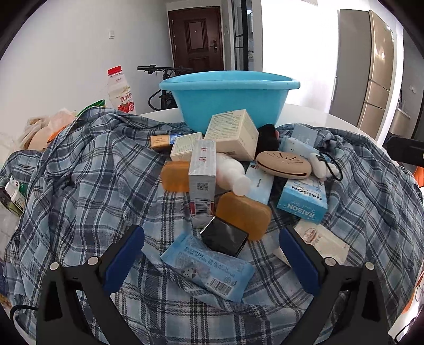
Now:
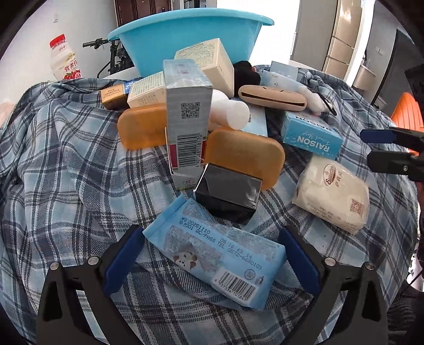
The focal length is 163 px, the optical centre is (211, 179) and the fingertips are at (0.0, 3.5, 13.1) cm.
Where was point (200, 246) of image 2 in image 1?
[197, 264]
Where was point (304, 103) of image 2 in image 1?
[306, 173]
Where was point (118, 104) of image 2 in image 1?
[163, 149]
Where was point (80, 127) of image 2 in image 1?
[131, 162]
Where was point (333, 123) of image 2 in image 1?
[336, 187]
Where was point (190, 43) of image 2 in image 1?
[224, 109]
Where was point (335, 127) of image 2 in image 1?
[336, 192]
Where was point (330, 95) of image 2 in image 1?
[344, 158]
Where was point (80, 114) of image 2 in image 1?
[132, 150]
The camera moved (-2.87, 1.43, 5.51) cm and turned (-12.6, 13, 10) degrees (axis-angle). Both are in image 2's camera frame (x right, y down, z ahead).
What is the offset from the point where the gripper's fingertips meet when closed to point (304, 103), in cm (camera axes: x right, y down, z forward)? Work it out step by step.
Same point in image 1: (306, 173)
Lens distortion: too large to triangulate
Depth ≈ 13.9 cm
Right of the camera ≈ 9.9 cm
Down from the camera ≈ -8.1 cm
Offset = (right, down, depth) - fingertips = (9.9, -8.1, 13.9) - (0.0, 3.5, 13.1) = (9.9, -11.6, 0.8) cm
Between the fingers? no
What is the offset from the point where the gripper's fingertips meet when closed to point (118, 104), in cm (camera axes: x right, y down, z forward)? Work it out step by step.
Same point in image 1: (163, 149)
Lens distortion: too large to triangulate
Depth ≈ 17.3 cm
Right of the camera ≈ -12.4 cm
Down from the camera ≈ -9.9 cm
Offset = (right, down, depth) - fingertips = (-12.4, -9.9, 17.3) - (0.0, 3.5, 13.1) = (-12.4, -13.4, 4.2) cm
Between the fingers? no
